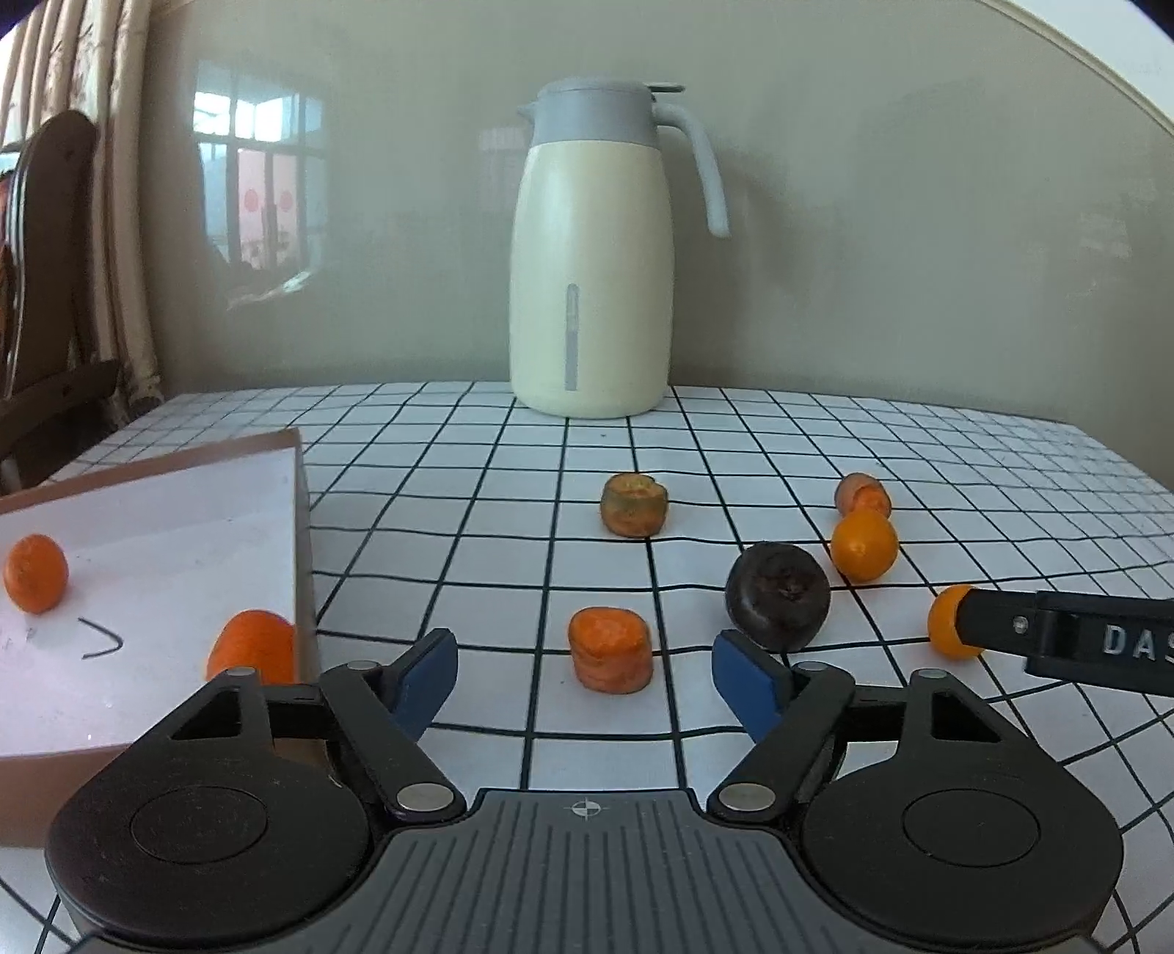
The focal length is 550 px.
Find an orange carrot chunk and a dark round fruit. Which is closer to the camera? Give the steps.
Orange carrot chunk: pixel (612, 649), depth ≈ 17.1 cm
Dark round fruit: pixel (779, 597), depth ≈ 19.3 cm
Compare the depths: 17.1 < 19.3
Answer: orange carrot chunk
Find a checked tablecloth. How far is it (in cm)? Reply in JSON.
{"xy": [954, 470], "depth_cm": 36.2}
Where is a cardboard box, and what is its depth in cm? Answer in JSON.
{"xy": [297, 514], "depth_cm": 20.2}
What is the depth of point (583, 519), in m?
0.288
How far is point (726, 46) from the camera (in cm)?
37.9
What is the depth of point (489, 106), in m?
0.416
